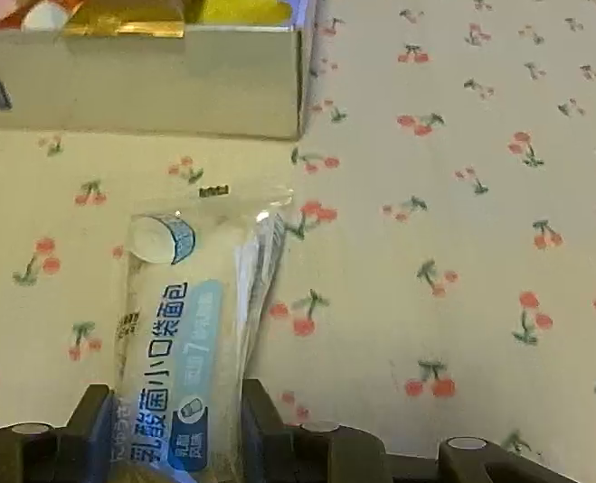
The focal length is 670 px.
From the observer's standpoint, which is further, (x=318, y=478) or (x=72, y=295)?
(x=72, y=295)

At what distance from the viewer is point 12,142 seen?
0.244m

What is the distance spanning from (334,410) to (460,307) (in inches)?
2.04

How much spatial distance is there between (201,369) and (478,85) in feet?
0.637

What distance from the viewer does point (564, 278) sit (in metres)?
0.207

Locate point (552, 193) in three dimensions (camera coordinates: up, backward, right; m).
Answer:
(0.017, -0.232, 0.093)

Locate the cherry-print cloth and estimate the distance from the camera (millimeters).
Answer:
(581, 201), 230 millimeters

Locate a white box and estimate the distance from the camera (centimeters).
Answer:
(137, 91), 23.1 centimeters

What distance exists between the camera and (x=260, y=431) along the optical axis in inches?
4.09

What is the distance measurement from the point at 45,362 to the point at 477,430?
0.121m

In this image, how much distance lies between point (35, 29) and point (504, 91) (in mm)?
187

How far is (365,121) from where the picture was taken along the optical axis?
0.255 m

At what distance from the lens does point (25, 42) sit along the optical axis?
21.7 centimetres

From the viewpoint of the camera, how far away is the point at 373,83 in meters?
0.272

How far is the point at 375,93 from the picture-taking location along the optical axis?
26.8 cm

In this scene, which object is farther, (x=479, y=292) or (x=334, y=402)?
(x=479, y=292)

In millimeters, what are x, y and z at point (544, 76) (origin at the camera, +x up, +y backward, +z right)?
(72, -281, 112)

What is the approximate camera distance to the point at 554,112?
0.265 meters

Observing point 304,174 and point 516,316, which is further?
point 304,174
